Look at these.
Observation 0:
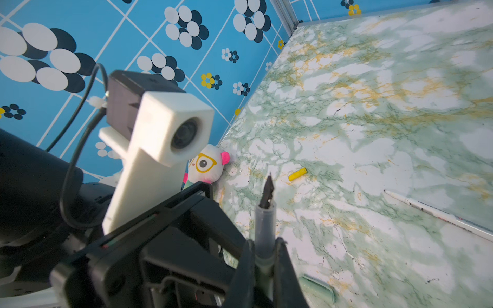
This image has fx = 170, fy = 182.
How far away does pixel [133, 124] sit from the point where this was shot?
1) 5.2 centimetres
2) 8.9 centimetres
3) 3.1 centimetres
2
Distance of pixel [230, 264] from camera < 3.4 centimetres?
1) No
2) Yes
1
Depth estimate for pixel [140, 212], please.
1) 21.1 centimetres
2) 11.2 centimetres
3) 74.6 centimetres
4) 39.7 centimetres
2
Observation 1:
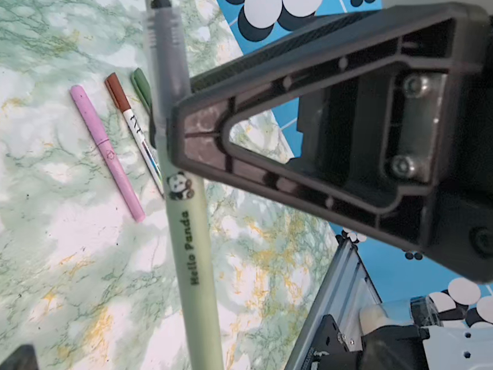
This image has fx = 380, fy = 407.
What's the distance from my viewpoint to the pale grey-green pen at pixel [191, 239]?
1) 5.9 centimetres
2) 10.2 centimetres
2
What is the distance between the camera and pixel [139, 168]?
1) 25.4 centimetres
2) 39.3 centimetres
2
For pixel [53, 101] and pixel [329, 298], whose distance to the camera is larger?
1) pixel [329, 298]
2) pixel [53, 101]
1
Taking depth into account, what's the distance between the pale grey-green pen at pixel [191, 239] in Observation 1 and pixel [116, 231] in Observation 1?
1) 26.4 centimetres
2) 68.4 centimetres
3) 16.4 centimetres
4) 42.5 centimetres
1
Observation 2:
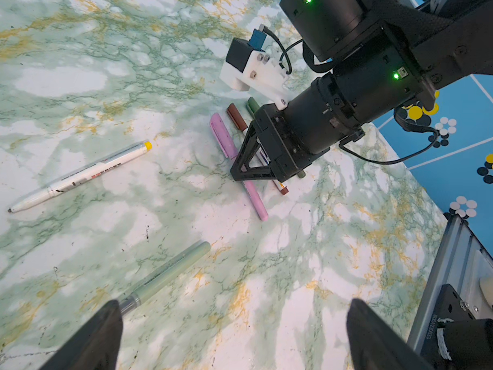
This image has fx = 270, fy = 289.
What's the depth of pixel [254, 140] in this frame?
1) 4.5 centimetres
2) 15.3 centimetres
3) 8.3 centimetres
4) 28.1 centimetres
4
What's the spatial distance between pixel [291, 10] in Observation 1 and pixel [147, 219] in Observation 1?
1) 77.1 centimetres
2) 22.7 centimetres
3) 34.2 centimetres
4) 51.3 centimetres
4
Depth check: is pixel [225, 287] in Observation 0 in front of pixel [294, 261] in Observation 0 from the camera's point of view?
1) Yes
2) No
1
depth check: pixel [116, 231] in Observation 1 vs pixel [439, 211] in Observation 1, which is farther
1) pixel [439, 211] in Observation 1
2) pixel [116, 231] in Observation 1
2
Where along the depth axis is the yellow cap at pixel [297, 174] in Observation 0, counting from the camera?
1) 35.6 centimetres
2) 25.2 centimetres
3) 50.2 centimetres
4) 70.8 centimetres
1
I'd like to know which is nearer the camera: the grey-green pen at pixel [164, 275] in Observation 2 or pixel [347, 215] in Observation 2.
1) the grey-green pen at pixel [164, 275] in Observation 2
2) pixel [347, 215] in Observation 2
1
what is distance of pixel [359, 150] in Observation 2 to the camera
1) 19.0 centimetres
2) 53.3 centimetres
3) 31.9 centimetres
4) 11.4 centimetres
2
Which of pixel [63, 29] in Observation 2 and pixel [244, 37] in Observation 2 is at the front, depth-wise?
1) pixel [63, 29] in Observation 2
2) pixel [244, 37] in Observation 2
1
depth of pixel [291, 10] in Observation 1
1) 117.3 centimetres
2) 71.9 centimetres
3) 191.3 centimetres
2
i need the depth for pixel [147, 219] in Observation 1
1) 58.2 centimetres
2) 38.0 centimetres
2
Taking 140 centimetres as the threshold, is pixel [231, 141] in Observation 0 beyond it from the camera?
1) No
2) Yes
1
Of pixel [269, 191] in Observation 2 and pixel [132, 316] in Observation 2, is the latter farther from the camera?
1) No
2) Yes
1
